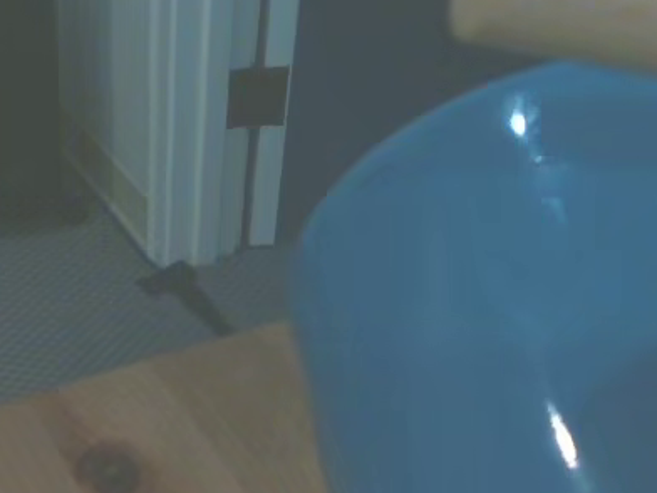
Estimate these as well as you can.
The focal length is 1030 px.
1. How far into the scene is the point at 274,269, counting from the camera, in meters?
1.862
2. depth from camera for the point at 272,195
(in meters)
1.876
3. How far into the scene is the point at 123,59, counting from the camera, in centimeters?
176.9
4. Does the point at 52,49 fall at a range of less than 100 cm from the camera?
no
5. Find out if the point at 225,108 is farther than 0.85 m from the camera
yes
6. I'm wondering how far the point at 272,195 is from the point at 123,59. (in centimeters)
35.5
